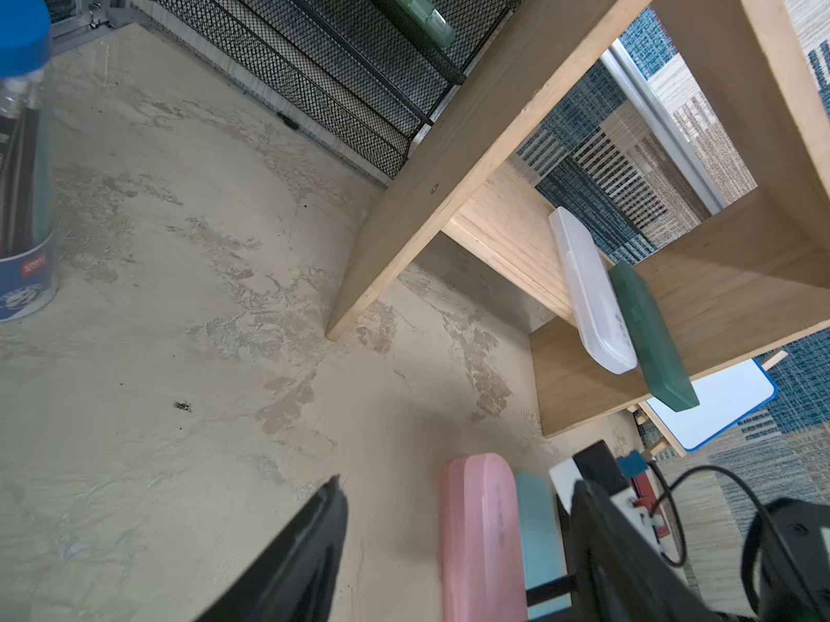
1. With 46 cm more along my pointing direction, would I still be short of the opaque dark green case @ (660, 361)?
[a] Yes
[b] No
b
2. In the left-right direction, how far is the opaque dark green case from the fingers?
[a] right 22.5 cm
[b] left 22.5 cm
a
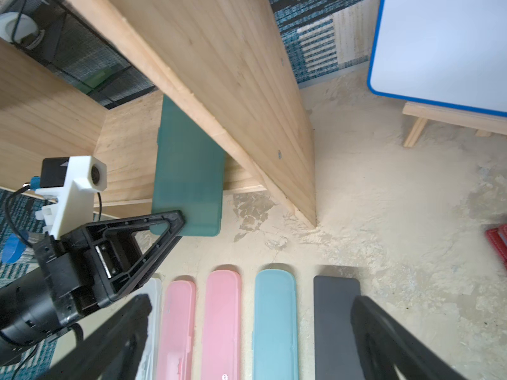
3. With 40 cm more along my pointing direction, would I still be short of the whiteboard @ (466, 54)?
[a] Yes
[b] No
b
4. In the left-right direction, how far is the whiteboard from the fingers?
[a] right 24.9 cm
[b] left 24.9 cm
a
